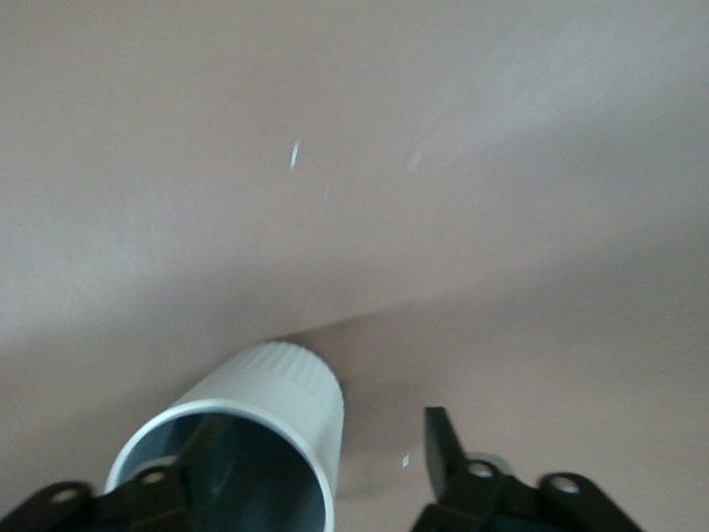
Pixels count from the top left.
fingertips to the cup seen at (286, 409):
0.7in
